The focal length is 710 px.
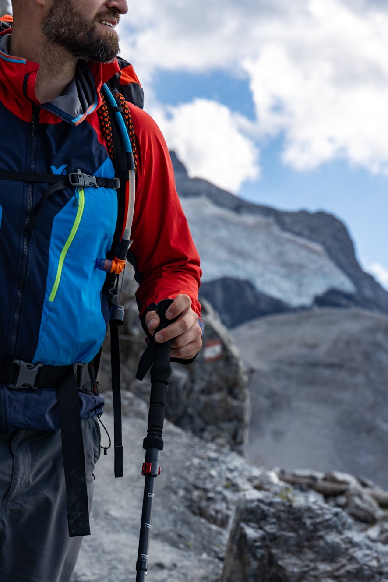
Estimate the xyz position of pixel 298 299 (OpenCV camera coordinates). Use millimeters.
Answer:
(10396, 930, 71876)

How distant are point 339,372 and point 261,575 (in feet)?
162

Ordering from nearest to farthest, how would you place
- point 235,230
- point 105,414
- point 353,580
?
point 353,580, point 105,414, point 235,230

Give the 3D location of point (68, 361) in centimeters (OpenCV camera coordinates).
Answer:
(-42, 23, 234)

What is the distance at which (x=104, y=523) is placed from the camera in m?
8.24

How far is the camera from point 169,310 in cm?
257

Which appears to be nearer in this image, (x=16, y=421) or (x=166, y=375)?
(x=16, y=421)

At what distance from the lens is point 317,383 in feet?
175

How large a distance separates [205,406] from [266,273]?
5542 centimetres

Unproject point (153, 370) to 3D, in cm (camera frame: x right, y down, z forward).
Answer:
(-15, 30, 267)

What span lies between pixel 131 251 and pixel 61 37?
81 cm

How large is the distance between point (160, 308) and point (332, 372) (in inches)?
2083

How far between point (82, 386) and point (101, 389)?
12445 mm

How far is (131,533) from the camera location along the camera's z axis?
8.13 m

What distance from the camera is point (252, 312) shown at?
69.1m

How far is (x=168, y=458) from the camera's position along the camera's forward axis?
11.8m

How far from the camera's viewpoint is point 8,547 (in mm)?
2221

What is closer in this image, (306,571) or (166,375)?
(166,375)

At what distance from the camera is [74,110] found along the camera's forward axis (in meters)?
2.45

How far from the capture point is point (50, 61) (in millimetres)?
2481

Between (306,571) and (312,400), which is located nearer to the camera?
(306,571)

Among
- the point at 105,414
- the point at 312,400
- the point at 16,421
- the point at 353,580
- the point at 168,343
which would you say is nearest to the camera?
the point at 16,421

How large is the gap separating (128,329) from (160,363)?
14141 millimetres
